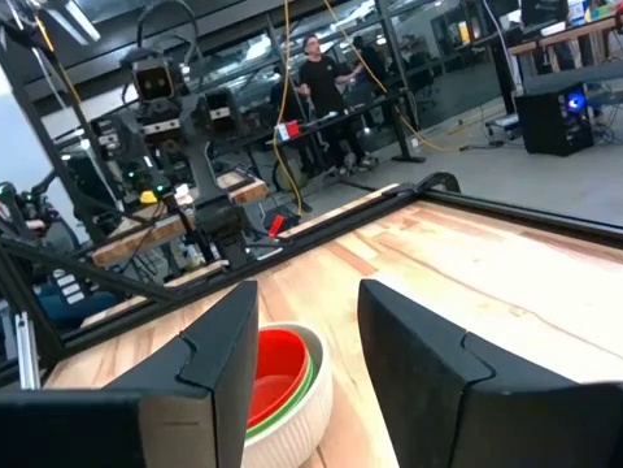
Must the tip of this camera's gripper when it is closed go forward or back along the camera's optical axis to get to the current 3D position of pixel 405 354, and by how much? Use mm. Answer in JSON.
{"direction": "back", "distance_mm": 30}

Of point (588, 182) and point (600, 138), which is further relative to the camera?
point (600, 138)

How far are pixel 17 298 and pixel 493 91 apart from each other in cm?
477.2

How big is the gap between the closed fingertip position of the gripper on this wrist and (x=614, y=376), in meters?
0.307

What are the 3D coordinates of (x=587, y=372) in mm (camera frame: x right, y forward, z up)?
(201, 325, -101)

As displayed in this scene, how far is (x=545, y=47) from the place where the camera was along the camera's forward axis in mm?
3114

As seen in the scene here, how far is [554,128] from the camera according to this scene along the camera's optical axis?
3.089m

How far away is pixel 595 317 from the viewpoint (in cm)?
37.6

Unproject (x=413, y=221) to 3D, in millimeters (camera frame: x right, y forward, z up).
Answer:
(171, 737, 21)

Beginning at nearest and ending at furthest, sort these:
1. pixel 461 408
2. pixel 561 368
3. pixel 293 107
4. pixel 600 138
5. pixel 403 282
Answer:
pixel 461 408 < pixel 561 368 < pixel 403 282 < pixel 600 138 < pixel 293 107

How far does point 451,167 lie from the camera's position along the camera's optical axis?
3844 millimetres

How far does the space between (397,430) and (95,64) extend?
4021 mm

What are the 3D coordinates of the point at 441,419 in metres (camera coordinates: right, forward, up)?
(0.020, 0.068, -0.029)

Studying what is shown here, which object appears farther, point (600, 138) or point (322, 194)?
point (322, 194)

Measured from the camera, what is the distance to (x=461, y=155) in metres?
4.052

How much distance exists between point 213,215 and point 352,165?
391.8 centimetres

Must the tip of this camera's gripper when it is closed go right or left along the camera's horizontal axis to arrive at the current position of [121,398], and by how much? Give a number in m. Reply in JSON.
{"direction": "left", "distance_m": 0.017}

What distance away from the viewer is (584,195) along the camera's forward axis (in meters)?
2.414

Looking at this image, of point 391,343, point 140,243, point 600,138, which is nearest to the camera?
point 391,343

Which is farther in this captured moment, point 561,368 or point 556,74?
point 556,74

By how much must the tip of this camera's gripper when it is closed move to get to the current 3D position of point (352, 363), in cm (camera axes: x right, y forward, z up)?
(3.9, 32.0, -11.1)

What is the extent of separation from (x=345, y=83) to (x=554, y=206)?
2.393 m

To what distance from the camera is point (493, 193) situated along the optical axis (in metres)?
2.893

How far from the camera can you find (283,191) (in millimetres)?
4232

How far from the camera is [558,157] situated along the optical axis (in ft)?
10.204

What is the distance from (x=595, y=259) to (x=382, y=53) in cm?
424.1

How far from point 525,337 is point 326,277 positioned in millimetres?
314
